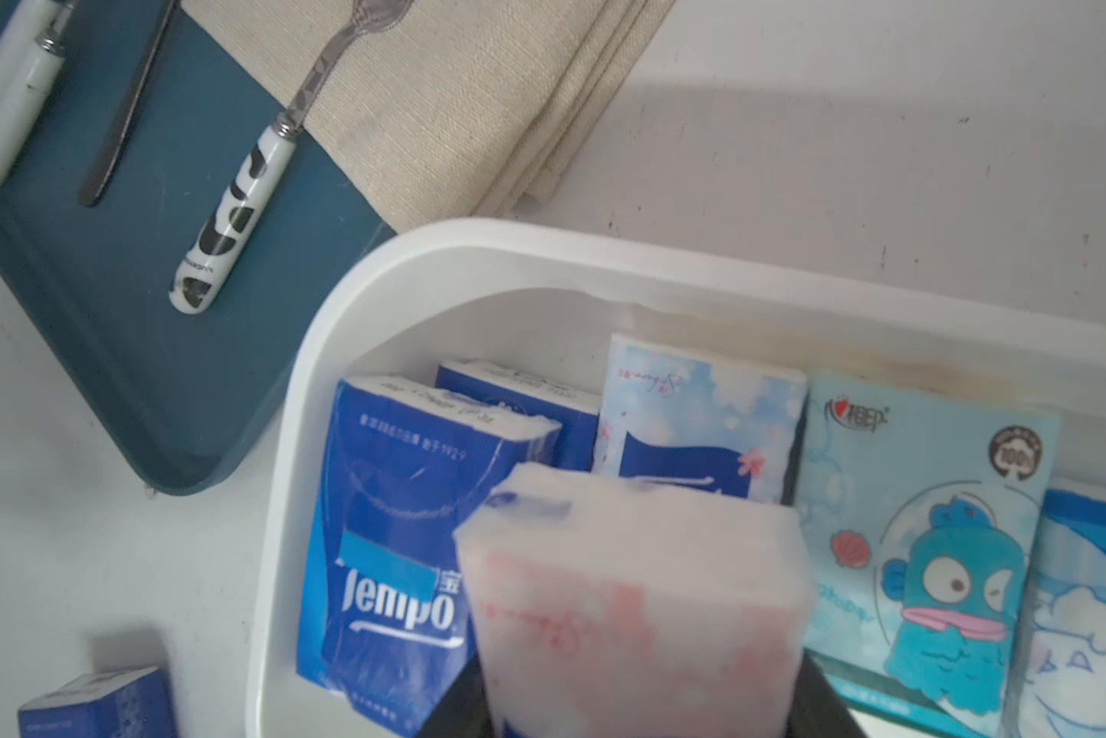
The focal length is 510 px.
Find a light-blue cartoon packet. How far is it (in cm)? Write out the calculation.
Position in the image: (924, 473)
Endpoints: (878, 714), (937, 395)
Size in pixels = √((937 - 878)² + (714 - 395)²) = 324 px
Physical size ≈ 7.0 cm
Depth = focal length × physical size / size in pixels = 510 × 7.0 / 324 = 11.0 cm
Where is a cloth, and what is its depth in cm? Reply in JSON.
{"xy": [454, 115], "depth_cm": 15.6}
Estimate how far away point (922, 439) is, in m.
0.117
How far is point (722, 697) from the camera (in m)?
0.065
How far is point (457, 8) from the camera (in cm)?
15.8
